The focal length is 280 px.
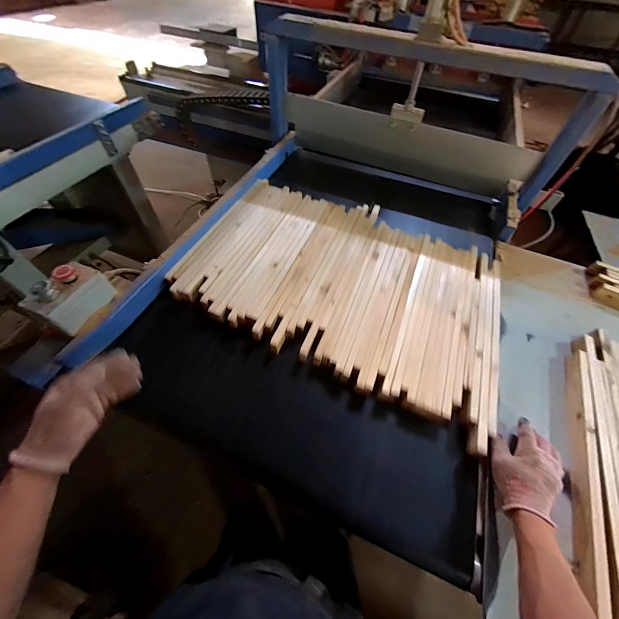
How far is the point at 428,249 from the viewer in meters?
0.786

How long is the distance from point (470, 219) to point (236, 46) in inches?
92.30

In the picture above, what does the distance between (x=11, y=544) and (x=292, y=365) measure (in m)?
0.447

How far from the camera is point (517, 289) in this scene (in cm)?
73.7

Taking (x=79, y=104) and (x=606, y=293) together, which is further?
(x=79, y=104)

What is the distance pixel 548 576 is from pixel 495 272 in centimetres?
62.8

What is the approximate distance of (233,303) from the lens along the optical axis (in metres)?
0.655

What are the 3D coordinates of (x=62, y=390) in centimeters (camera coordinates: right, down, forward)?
(-34.3, 11.3, 38.5)

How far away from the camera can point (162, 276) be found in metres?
0.679

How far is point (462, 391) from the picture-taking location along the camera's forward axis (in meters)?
0.557

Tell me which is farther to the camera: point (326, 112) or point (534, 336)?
point (326, 112)

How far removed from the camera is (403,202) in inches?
40.93

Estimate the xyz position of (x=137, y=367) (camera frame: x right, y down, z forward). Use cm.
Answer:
(-28.6, 9.6, 45.9)

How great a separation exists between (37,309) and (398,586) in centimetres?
160.4

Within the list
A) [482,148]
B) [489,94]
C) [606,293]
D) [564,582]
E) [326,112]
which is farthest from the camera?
[489,94]

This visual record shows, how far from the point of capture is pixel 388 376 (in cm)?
56.9

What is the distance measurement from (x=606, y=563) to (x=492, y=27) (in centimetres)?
193.8

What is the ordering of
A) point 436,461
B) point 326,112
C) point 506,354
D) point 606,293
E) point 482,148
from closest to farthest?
point 436,461, point 506,354, point 606,293, point 482,148, point 326,112

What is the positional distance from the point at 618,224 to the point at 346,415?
5.242 feet

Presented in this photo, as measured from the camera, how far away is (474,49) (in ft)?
2.414

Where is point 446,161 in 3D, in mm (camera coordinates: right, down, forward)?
(534, -574, 1076)

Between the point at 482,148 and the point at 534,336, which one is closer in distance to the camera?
the point at 534,336

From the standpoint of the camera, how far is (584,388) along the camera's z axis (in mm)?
557
